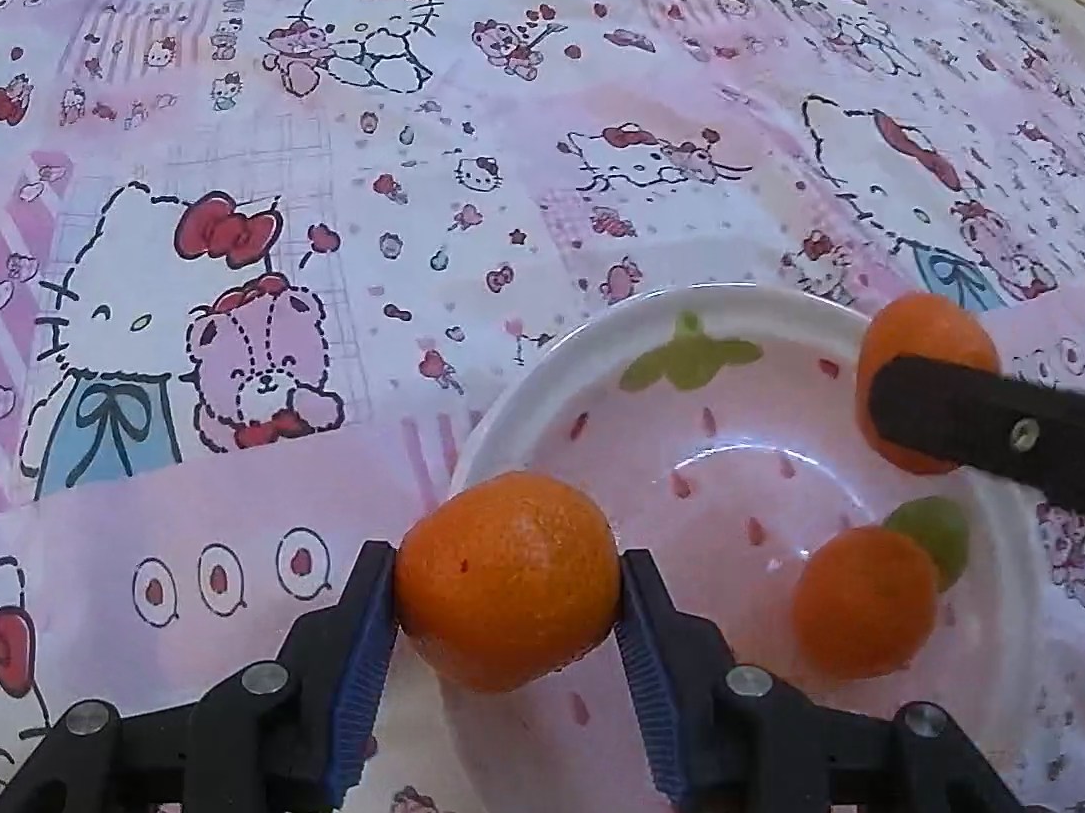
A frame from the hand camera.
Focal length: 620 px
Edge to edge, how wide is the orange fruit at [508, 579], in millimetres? 40 millimetres.
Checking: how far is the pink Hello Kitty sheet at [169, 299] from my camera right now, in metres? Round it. 0.18 metres.
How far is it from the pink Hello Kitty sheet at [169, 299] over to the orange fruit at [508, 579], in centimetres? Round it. 15 centimetres.
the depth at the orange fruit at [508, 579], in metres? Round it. 0.10 metres.
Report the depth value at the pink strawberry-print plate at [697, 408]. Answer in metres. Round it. 0.19 metres.
